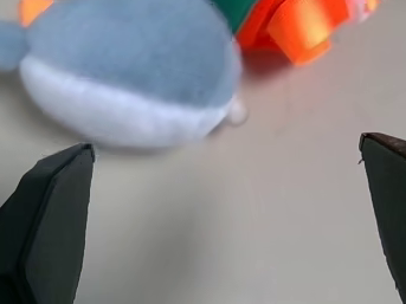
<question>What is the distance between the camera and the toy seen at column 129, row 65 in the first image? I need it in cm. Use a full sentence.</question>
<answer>The range from the camera to the toy seen at column 129, row 65 in the first image is 16.3 centimeters.</answer>
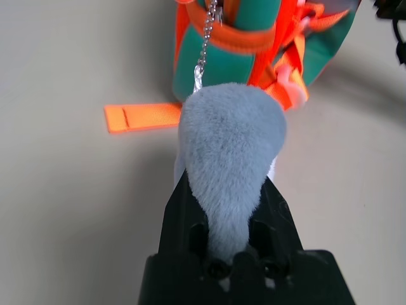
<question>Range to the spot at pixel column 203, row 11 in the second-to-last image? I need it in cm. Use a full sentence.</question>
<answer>The picture puts the spot at pixel column 203, row 11 in the second-to-last image at a depth of 17.8 centimeters.</answer>
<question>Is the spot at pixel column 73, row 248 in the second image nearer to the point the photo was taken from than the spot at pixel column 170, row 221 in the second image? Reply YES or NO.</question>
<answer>NO</answer>
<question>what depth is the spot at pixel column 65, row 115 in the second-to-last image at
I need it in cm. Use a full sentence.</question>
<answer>From the lens, the spot at pixel column 65, row 115 in the second-to-last image is about 17.1 centimeters away.</answer>
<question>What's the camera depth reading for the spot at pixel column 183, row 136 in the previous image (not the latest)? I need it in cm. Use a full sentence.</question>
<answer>The picture puts the spot at pixel column 183, row 136 in the previous image (not the latest) at a depth of 18.2 centimeters.</answer>
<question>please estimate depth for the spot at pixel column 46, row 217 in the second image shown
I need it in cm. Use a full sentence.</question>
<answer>Seen from the camera, the spot at pixel column 46, row 217 in the second image shown lies at a depth of 15.9 centimeters.</answer>
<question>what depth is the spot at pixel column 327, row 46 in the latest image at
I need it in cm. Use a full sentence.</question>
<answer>The spot at pixel column 327, row 46 in the latest image lies at roughly 21.6 centimeters from the camera.</answer>
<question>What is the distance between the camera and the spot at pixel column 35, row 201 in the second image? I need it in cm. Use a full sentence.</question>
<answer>Measured from the camera, the spot at pixel column 35, row 201 in the second image is 16.0 centimeters away.</answer>
